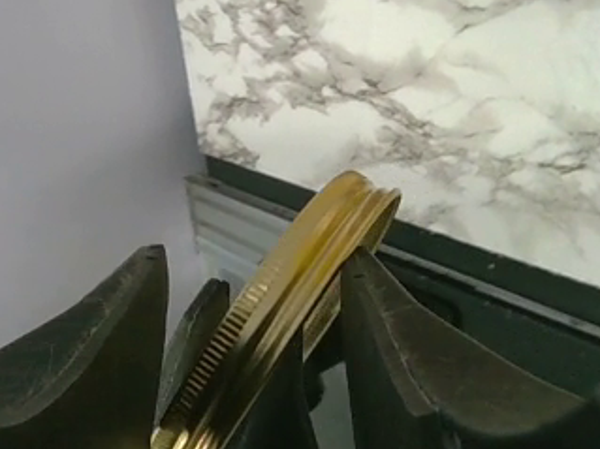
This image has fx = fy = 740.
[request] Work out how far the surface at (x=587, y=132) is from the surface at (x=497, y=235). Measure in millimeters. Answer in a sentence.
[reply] distance from the surface at (x=587, y=132) to the surface at (x=497, y=235) is roughly 102 millimeters
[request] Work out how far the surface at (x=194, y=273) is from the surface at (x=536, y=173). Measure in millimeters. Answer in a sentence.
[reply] distance from the surface at (x=194, y=273) to the surface at (x=536, y=173) is roughly 500 millimeters
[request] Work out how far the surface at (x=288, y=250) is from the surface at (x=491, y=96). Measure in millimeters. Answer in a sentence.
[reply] distance from the surface at (x=288, y=250) to the surface at (x=491, y=96) is roughly 312 millimeters
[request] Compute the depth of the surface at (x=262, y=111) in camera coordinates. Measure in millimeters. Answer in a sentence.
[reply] The surface at (x=262, y=111) is at a depth of 651 millimeters.
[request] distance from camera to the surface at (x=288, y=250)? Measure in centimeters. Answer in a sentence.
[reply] Along the camera's viewing axis, the surface at (x=288, y=250) is 16.3 centimeters out.
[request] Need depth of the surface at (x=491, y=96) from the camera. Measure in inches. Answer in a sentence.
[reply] The distance between the lens and the surface at (x=491, y=96) is 17.3 inches.
